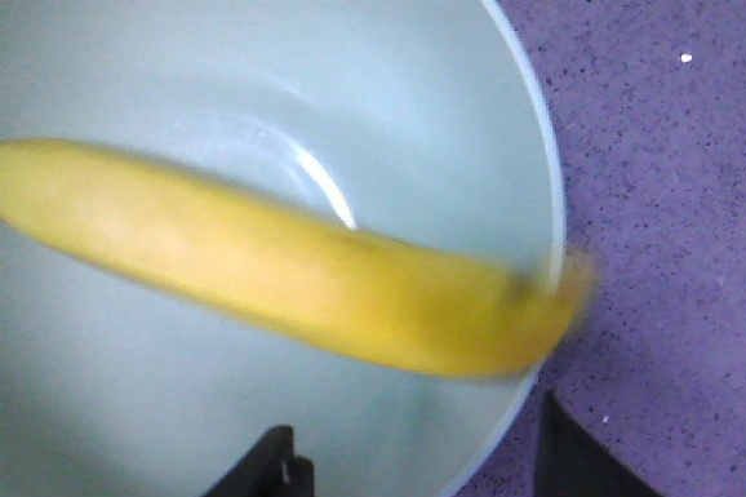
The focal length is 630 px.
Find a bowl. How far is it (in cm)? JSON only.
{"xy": [394, 116], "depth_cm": 23.0}
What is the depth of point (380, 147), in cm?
24.1
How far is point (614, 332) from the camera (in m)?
0.30
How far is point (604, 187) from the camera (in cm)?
29.5
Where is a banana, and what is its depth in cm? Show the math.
Pixel: (356, 293)
Edge pixels: (267, 328), (296, 209)
Apparent size = √((296 - 267)² + (328 - 209)²) = 122 px
Actual size ≈ 3.8 cm
Depth = focal length · actual size / apparent size = 630 · 3.8 / 122 = 19.6 cm
